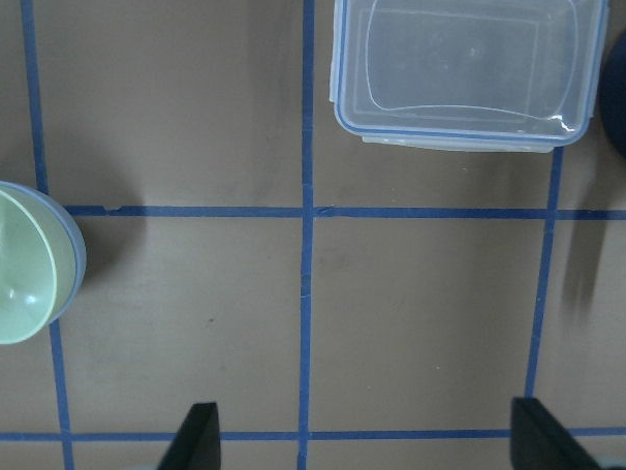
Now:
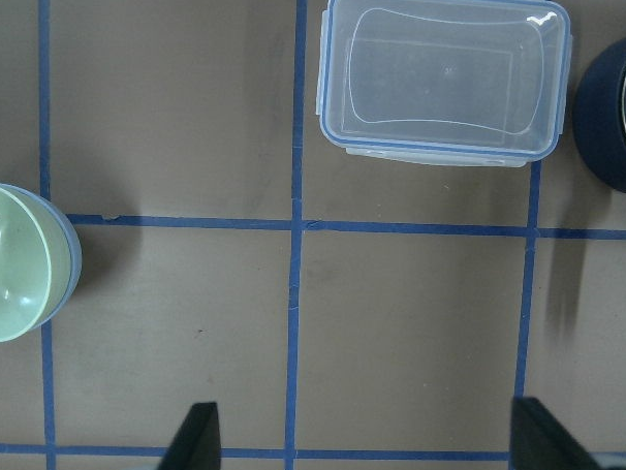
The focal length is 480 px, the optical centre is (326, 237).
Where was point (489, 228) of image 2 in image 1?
[507, 212]
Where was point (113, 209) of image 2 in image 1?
[114, 199]
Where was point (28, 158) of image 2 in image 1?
[20, 147]
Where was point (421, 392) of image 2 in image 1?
[435, 375]
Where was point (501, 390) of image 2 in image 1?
[514, 372]
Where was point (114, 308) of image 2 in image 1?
[122, 300]
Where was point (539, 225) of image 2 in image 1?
[559, 207]
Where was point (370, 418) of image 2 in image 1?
[384, 401]
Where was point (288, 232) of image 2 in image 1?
[299, 220]
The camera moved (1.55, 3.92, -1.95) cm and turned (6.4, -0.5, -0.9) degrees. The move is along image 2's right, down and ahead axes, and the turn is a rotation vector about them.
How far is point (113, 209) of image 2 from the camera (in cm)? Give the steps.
In image 1: (114, 199)
Lens distortion: small
Corrected for the turn = (114, 199) rotated by (-6.4, 0.5, 0.9) degrees = (120, 249)
Disparity in y = 249 - 209 = 40 px
Pixels from centre = 249 - 237 = 12 px
Depth = (focal length * move down - pixels from centre * move ahead) / disparity = (480 * 3.92 - 12 * (-1.95)) / 40 = (1881.6 - (-23.4)) / 40 = 1905 / 40 = 47.6 cm
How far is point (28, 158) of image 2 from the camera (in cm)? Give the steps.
In image 1: (20, 147)
Lens distortion: small
Corrected for the turn = (20, 147) rotated by (-6.4, 0.5, 0.9) degrees = (31, 197)
Disparity in y = 197 - 158 = 39 px
Pixels from centre = 197 - 237 = -40 px
Depth = (focal length * move down - pixels from centre * move ahead) / disparity = (480 * 3.92 - (-40) * (-1.95)) / 39 = (1881.6 - 78) / 39 = 1803.6 / 39 = 46.2 cm
